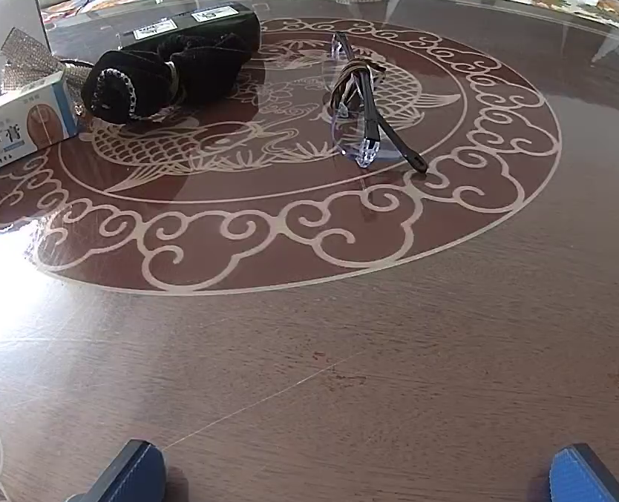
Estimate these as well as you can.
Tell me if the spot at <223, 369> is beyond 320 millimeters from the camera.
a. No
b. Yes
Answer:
a.
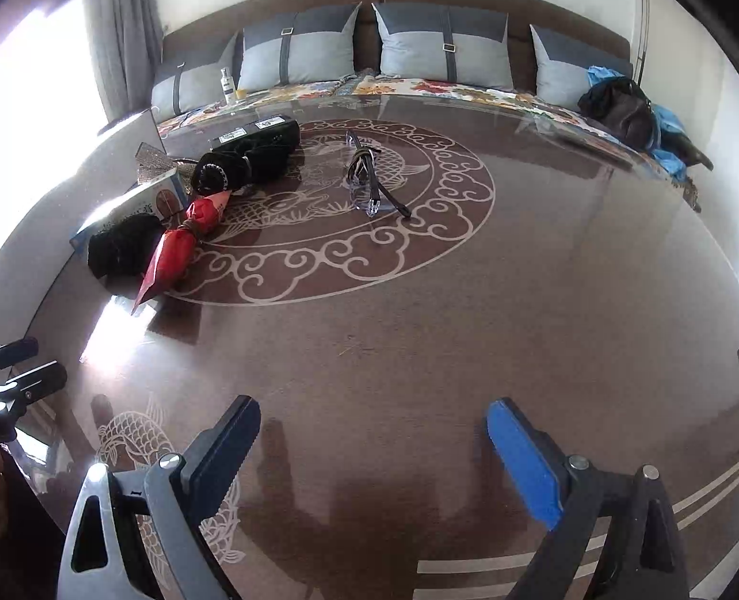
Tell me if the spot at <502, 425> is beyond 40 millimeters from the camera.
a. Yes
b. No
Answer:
a.
